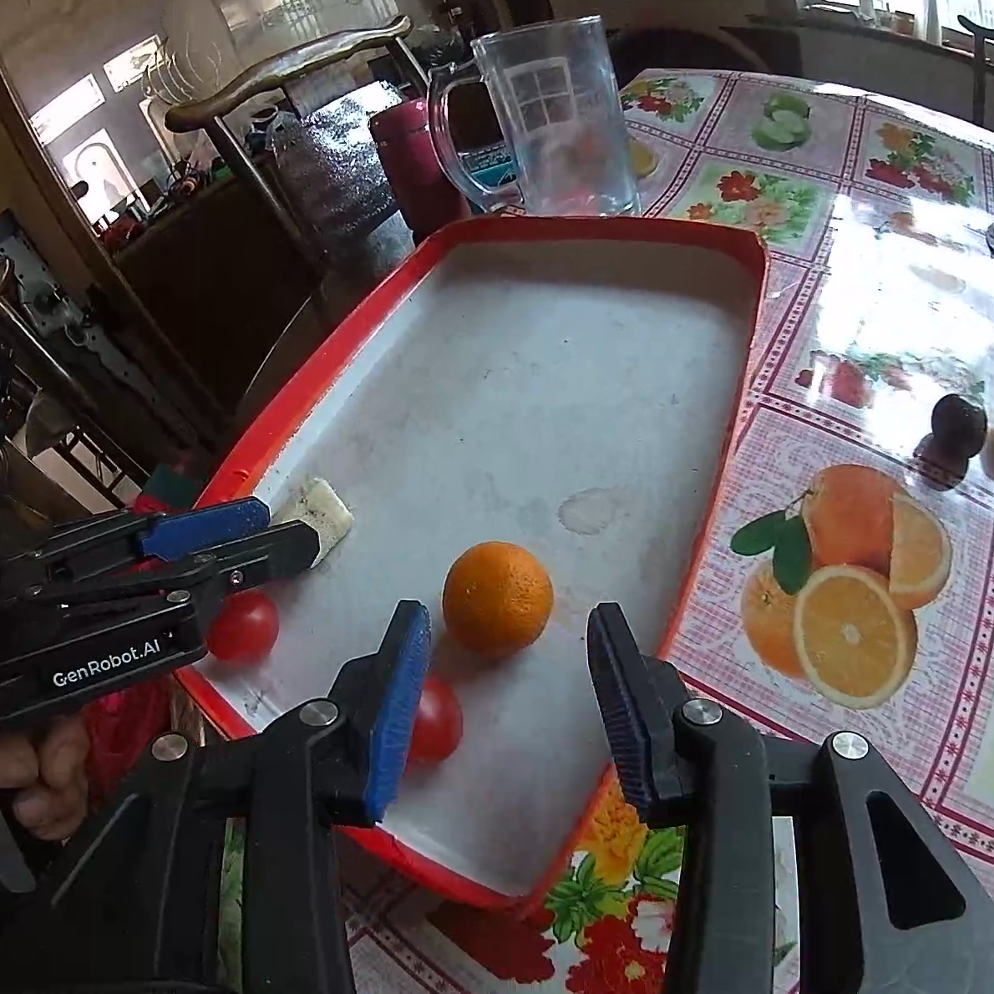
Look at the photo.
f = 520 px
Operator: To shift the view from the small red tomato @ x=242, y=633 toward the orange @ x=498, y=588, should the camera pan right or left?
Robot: right
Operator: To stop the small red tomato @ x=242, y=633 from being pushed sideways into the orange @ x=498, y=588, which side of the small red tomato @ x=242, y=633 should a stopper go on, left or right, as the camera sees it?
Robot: right
